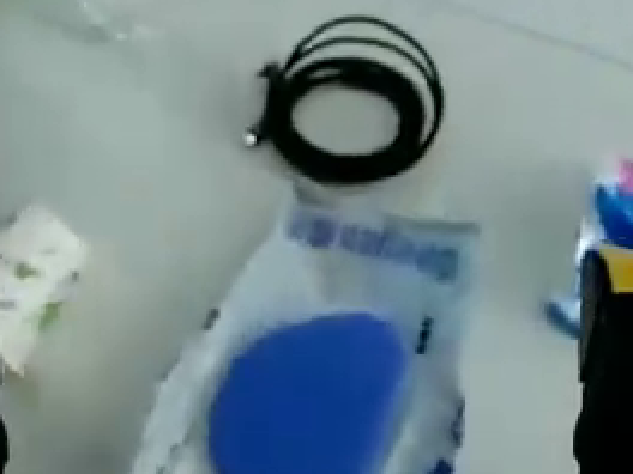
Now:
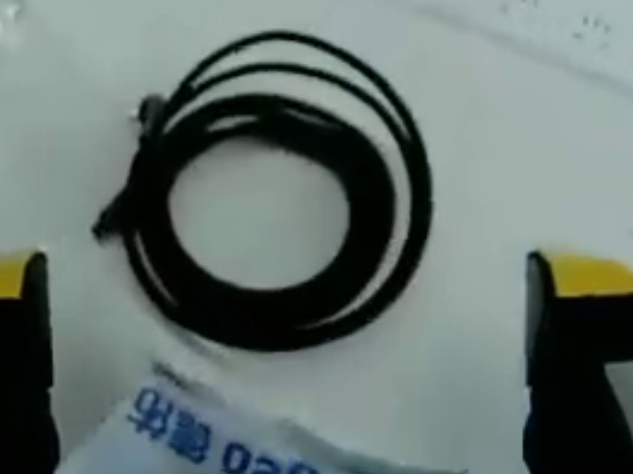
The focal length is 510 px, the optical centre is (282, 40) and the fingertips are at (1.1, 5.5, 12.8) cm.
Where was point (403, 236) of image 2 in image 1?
[431, 129]
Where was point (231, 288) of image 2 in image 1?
[337, 156]
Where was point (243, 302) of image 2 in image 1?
[343, 164]
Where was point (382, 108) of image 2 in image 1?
[416, 60]
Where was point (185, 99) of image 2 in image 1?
[296, 60]
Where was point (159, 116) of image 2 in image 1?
[280, 71]
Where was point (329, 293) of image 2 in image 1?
[391, 155]
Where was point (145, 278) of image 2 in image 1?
[283, 160]
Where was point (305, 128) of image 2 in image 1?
[371, 75]
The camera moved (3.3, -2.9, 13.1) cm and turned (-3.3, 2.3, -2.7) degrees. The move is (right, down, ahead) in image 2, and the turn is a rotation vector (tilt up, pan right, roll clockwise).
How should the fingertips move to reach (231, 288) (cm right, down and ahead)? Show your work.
Match in image 1: (337, 156)
Lens distortion: too large to triangulate
Depth: about 14.7 cm
Right of the camera: about -1.6 cm
Down from the camera: about 7.9 cm
From the fingertips = (right, down, depth) - fingertips = (-1.6, 7.9, 14.7) - (1.1, 5.5, 12.8) = (-2.7, 2.4, 1.9) cm
Between the fingers? no
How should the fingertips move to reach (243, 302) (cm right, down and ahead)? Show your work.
Match in image 1: (343, 164)
Lens distortion: too large to triangulate
Depth: about 14.2 cm
Right of the camera: about -1.2 cm
Down from the camera: about 8.1 cm
From the fingertips = (right, down, depth) - fingertips = (-1.2, 8.1, 14.2) - (1.1, 5.5, 12.8) = (-2.3, 2.6, 1.4) cm
Between the fingers? no
